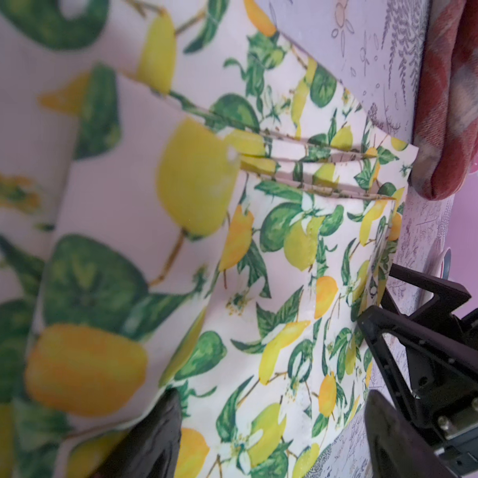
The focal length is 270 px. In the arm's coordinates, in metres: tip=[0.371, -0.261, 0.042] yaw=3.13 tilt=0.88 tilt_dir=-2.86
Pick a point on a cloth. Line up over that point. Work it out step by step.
Cloth: at (467, 52)
Spot straight below the gripper: (242, 384)
Error right in the image: about 0.260 m
Error up in the image: about 0.178 m
Image right, in the arm's axes = (cos(yaw), sin(yaw)) = (cos(3.13), sin(3.13)) = (-1.000, 0.012)
Image up, in the arm's axes = (-sin(yaw), cos(yaw)) = (-0.012, -1.000)
Move = error right * image right + error up * image up = 0.260 * (-1.000, 0.012) + 0.178 * (-0.012, -1.000) = (-0.262, -0.175) m
Goal = tip + move = (0.371, -0.261) + (-0.262, -0.175) = (0.109, -0.436) m
Length of the move = sqrt((-0.262)^2 + (-0.175)^2) = 0.315 m
Lined up already (within 0.02 m)? 0.315 >= 0.02, so no
